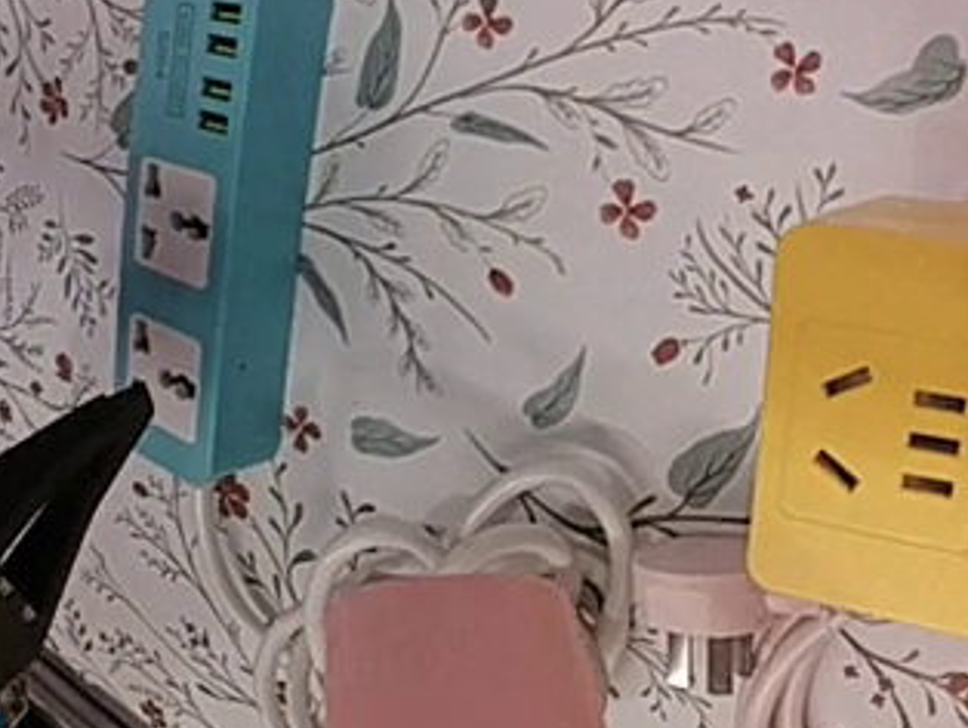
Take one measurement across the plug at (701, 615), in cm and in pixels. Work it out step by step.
Real size ≈ 3.0 cm
Endpoints: (639, 615), (769, 615)
Size in pixels = 769 − 639 = 130 px
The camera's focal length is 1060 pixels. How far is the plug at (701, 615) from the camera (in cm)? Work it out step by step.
Depth = focal length × real size ÷ size in pixels = 1060 × 3.0 ÷ 130 = 24.5 cm
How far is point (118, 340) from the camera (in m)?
0.33
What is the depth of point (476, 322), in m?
0.29
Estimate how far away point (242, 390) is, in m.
0.32
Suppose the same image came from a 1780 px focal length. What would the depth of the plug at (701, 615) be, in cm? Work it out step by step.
Depth = focal length × real size ÷ size in pixels = 1780 × 3.0 ÷ 130 = 41.1 cm
